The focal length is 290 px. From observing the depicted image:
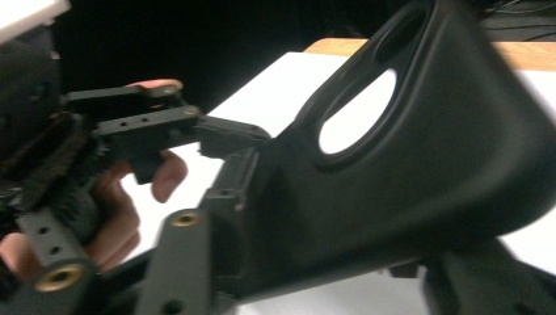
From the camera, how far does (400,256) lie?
6.2 centimetres

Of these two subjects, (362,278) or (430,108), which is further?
(362,278)

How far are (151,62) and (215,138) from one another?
3.012 ft

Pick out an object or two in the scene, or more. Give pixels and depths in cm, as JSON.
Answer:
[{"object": "case", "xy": [408, 177], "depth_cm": 6.2}]

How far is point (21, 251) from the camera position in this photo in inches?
4.32

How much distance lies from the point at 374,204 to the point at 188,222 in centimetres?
4.6

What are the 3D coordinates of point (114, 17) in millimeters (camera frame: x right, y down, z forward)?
(-474, -406, 825)

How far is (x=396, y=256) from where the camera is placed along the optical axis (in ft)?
0.204

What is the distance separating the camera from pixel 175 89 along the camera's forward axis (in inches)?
6.60

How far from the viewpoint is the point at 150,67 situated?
0.932 metres

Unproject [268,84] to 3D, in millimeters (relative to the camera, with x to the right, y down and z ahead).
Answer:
(-17, -133, 527)

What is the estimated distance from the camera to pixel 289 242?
0.084 m

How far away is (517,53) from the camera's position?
36.8 centimetres

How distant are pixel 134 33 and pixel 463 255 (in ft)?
3.363

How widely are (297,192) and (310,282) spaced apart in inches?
1.08

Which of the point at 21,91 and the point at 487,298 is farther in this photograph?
the point at 21,91

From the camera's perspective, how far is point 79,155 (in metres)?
0.132

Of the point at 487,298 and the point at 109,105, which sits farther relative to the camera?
the point at 109,105
